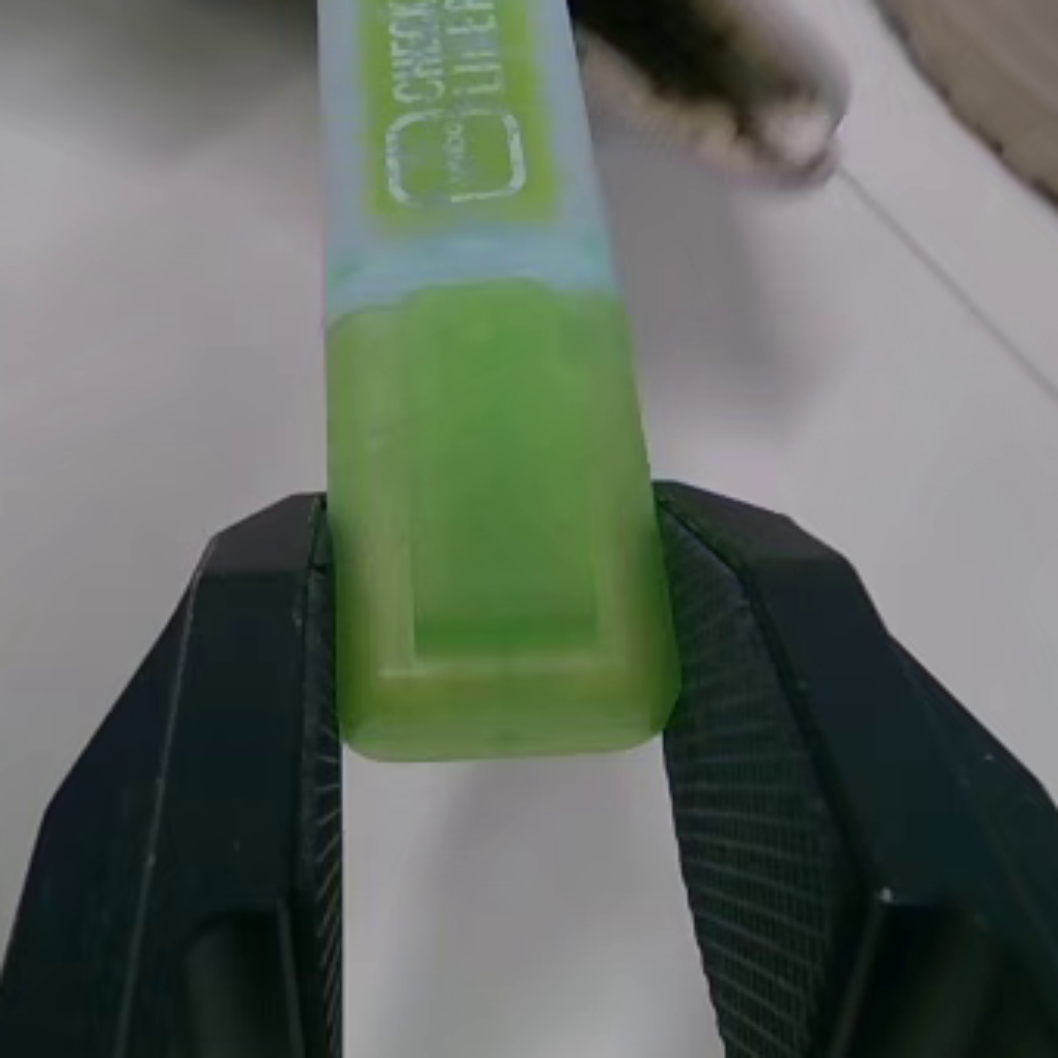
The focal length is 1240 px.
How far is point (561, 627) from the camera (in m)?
0.082
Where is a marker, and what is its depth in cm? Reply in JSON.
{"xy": [505, 627], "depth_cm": 8.2}
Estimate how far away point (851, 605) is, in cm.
7.2
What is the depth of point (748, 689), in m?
0.071
